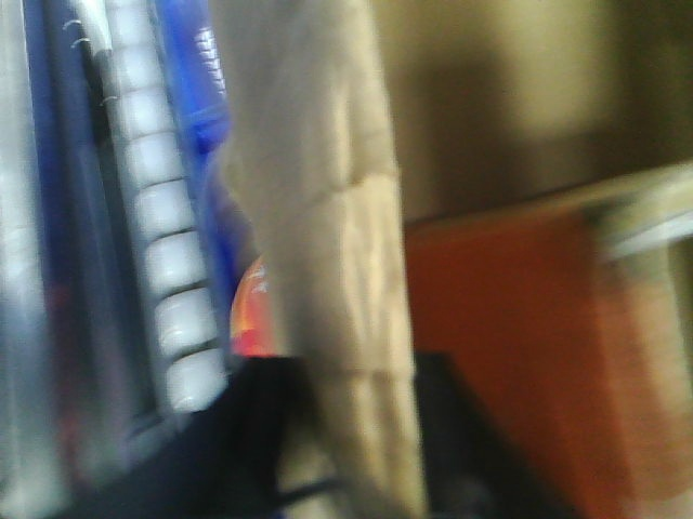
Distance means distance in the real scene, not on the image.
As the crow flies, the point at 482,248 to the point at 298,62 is 20.4 centimeters.
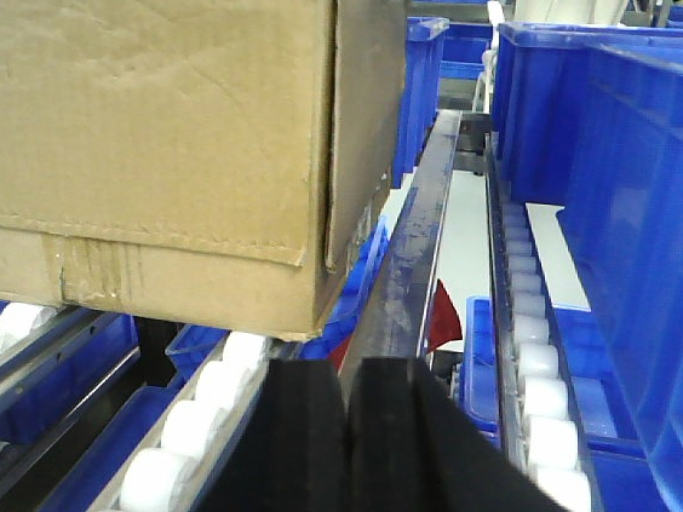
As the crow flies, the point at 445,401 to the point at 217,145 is 23.7 centimeters.
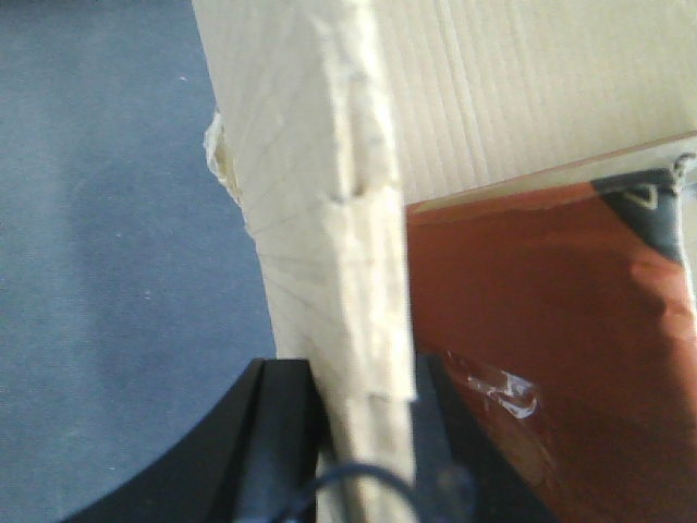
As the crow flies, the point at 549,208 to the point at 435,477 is 8.7 centimeters.
